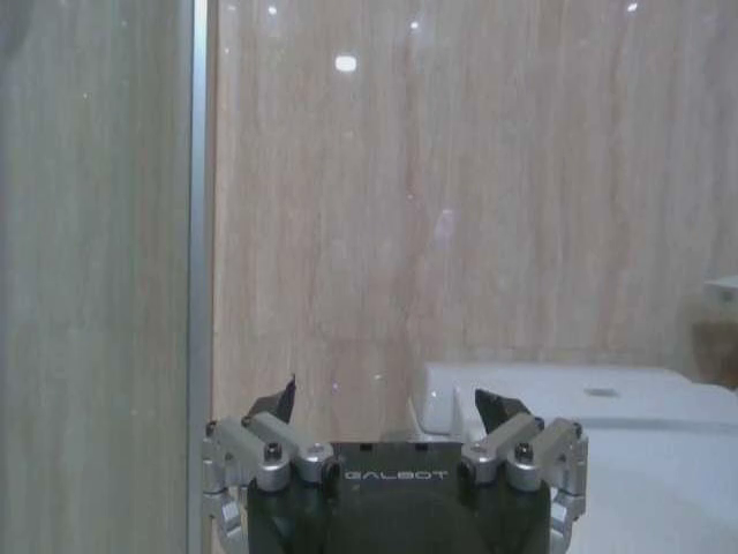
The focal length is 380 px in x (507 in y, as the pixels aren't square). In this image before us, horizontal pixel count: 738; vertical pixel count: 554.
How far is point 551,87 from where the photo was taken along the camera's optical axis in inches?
28.16

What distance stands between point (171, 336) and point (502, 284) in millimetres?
598

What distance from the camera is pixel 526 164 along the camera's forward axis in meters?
0.707

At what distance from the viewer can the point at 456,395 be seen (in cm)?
50.0

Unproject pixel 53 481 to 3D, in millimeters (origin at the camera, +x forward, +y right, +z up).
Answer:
(654, -559, -264)

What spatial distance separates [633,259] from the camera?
0.710 metres

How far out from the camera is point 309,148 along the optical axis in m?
0.691

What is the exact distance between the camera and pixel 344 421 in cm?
68.1

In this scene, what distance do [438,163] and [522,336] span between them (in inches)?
11.51

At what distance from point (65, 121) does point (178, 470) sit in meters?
0.492

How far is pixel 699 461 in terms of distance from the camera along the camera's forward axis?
1.202 feet

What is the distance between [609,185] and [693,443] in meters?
0.450

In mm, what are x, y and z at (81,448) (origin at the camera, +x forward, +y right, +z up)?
(659, -515, -222)

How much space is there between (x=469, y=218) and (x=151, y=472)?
66.4cm

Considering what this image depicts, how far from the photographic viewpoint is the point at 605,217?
2.329ft

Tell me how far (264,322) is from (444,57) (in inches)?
19.82

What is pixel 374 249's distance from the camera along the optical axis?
69.5cm

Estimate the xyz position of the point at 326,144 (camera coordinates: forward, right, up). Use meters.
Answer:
(0.694, -0.084, 0.190)
